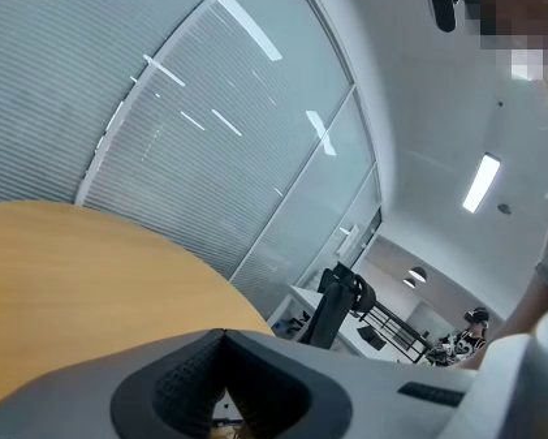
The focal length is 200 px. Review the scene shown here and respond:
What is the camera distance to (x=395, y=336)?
3625 millimetres

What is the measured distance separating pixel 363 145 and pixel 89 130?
7.187ft

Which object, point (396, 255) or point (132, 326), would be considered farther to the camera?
point (396, 255)

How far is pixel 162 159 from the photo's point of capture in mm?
758

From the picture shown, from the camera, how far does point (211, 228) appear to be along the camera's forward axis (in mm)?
1109

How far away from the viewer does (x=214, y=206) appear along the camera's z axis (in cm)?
106.0

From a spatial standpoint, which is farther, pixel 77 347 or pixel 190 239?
pixel 190 239

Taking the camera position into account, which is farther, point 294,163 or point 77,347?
point 294,163

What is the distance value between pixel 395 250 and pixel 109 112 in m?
4.742

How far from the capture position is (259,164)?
1157 mm

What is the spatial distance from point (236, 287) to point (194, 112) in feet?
4.196

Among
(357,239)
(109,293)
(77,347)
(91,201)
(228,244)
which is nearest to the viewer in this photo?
(77,347)

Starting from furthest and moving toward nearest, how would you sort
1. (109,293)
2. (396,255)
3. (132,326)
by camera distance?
(396,255) → (109,293) → (132,326)

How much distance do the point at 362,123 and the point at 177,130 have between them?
1692mm

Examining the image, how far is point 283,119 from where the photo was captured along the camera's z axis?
1.136 metres

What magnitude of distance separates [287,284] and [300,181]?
117.9cm

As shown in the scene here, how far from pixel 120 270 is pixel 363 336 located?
5.689 ft

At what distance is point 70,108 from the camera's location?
0.415 metres

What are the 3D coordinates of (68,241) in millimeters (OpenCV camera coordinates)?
(-537, 49, 340)

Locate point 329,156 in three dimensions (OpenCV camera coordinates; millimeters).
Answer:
(465, -508, 1617)

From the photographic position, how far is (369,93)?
5.413 feet

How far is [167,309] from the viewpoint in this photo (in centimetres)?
41.4

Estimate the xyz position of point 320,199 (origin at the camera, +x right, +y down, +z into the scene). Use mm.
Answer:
(421, -175, 1801)
